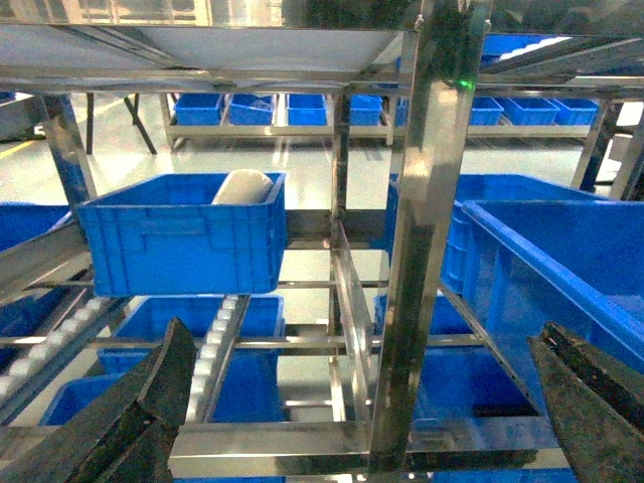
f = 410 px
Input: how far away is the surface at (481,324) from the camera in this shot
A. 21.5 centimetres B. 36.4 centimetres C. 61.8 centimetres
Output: C
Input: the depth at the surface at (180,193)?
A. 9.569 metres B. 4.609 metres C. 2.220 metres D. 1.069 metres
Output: D
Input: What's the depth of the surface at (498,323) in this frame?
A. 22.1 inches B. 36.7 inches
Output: A
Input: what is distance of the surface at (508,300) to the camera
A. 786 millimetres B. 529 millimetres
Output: B
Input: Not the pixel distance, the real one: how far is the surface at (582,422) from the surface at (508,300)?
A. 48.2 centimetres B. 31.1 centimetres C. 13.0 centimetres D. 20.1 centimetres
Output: A
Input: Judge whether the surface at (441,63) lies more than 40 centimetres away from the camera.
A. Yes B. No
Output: B
